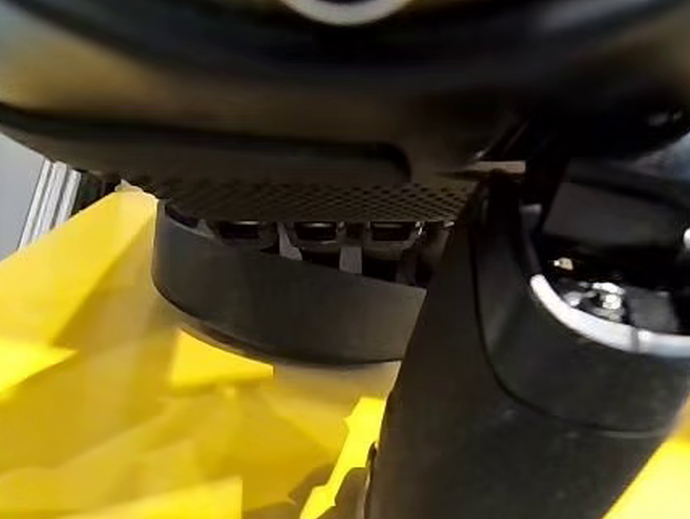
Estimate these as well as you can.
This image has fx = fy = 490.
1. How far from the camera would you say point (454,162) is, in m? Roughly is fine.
0.07 meters
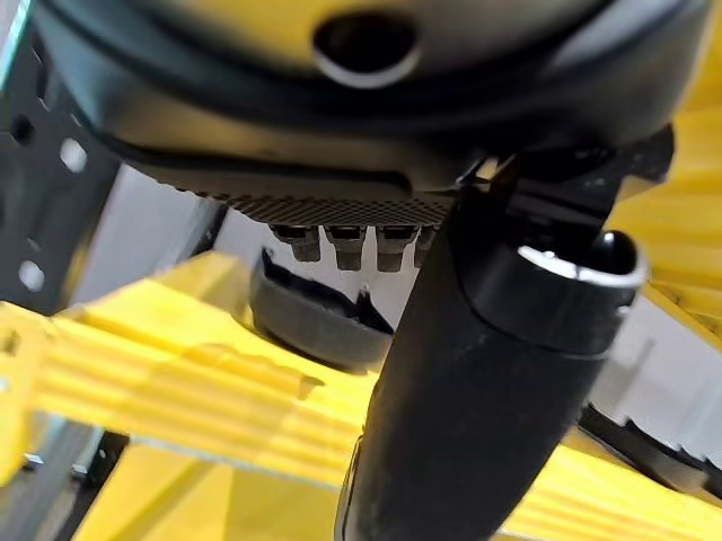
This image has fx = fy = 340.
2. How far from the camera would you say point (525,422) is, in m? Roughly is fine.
0.07 meters
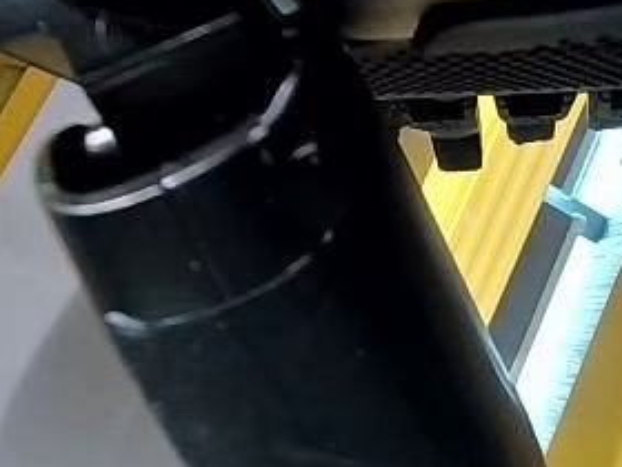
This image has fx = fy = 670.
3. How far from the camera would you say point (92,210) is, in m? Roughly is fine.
0.07 meters
